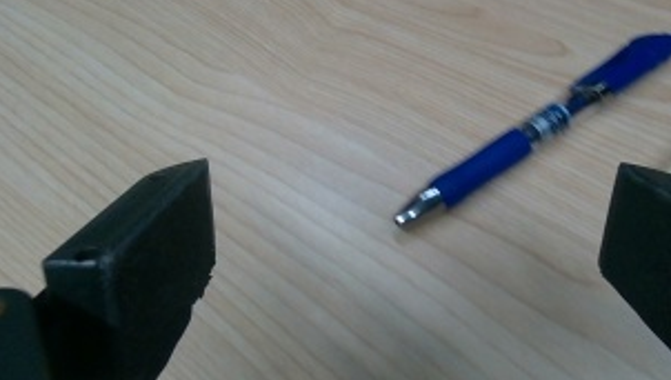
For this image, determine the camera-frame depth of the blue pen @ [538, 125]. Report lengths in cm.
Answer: 16.3
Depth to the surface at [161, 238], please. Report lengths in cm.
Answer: 7.7
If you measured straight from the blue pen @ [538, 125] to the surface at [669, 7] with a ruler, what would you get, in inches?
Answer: 4.4
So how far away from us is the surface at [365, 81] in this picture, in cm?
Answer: 19.6
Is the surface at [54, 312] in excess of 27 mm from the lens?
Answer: Yes.
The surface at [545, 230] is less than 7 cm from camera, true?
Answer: No.
